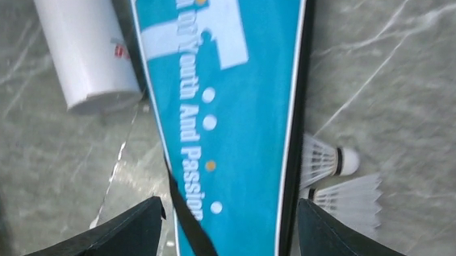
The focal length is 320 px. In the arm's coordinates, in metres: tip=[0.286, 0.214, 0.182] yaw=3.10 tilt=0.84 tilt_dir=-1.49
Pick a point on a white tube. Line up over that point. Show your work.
White tube: at (77, 15)
Going straight down, the gripper lands at: (254, 182)
Error right in the picture ≈ -0.147 m
Error up in the picture ≈ 0.140 m
Picture right, in the arm's axes = (cos(yaw), sin(yaw)) = (cos(3.10), sin(3.10)) = (-0.999, 0.042)
Picture up, in the arm's axes = (-sin(yaw), cos(yaw)) = (-0.042, -0.999)
Move = error right × picture right + error up × picture up = -0.147 × (-0.999, 0.042) + 0.140 × (-0.042, -0.999) = (0.141, -0.146) m
Goal = tip + move = (0.286, 0.214) + (0.141, -0.146) = (0.427, 0.068) m
Distance to move = √(0.141² + (-0.146)²) = 0.203 m
Lined up to begin with (within 0.02 m)? 0.203 ≥ 0.02, so no
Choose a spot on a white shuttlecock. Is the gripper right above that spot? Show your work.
White shuttlecock: at (324, 160)
Going straight down, the gripper lands at: (254, 182)
Error right in the picture ≈ 0.060 m
Error up in the picture ≈ 0.019 m
Picture right, in the arm's axes = (cos(yaw), sin(yaw)) = (cos(3.10), sin(3.10)) = (-0.999, 0.042)
Picture up, in the arm's axes = (-sin(yaw), cos(yaw)) = (-0.042, -0.999)
Move = error right × picture right + error up × picture up = 0.060 × (-0.999, 0.042) + 0.019 × (-0.042, -0.999) = (-0.061, -0.016) m
Goal = tip + move = (0.286, 0.214) + (-0.061, -0.016) = (0.225, 0.198) m
Distance to move = √((-0.061)² + (-0.016)²) = 0.063 m
Lined up (within 0.02 m)? 0.063 ≥ 0.02, so no
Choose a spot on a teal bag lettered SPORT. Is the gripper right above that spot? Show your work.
Teal bag lettered SPORT: at (223, 39)
Going straight down, the gripper lands at: (254, 182)
Error right in the picture ≈ -0.028 m
Error up in the picture ≈ 0.124 m
Picture right, in the arm's axes = (cos(yaw), sin(yaw)) = (cos(3.10), sin(3.10)) = (-0.999, 0.042)
Picture up, in the arm's axes = (-sin(yaw), cos(yaw)) = (-0.042, -0.999)
Move = error right × picture right + error up × picture up = -0.028 × (-0.999, 0.042) + 0.124 × (-0.042, -0.999) = (0.023, -0.125) m
Goal = tip + move = (0.286, 0.214) + (0.023, -0.125) = (0.309, 0.089) m
Distance to move = √(0.023² + (-0.125)²) = 0.127 m
Lined up (within 0.02 m)? 0.127 ≥ 0.02, so no
